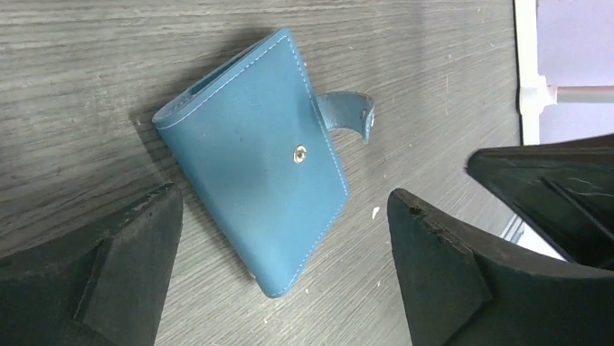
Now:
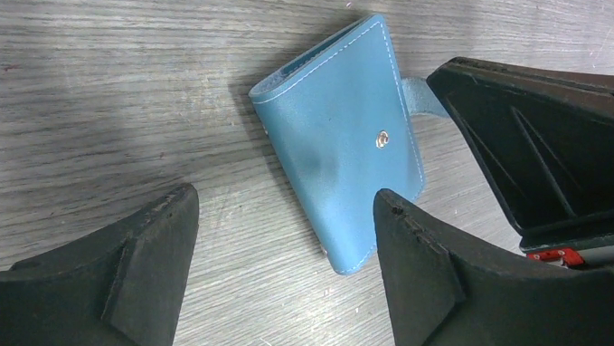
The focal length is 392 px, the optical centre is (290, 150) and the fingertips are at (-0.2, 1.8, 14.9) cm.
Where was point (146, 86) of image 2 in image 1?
[24, 94]
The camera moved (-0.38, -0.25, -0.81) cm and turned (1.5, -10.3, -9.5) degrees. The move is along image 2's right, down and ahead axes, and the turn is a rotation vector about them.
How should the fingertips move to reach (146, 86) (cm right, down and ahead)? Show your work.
Match in image 1: (24, 94)
Lens distortion: small, but the parallax is too slight for a reliable depth
Depth by eye ≈ 13.3 cm
Right of the camera = (x - centre x) * depth / focal length = (146 - 290) * 13.3 / 392 = -4.9 cm
Down from the camera = (y - centre y) * depth / focal length = (86 - 150) * 13.3 / 392 = -2.2 cm
Offset = (right, down, depth) - fingertips = (-4.9, -2.2, 13.3) - (-0.2, 1.8, 14.9) = (-4.7, -4.0, -1.6) cm
Between the fingers? no
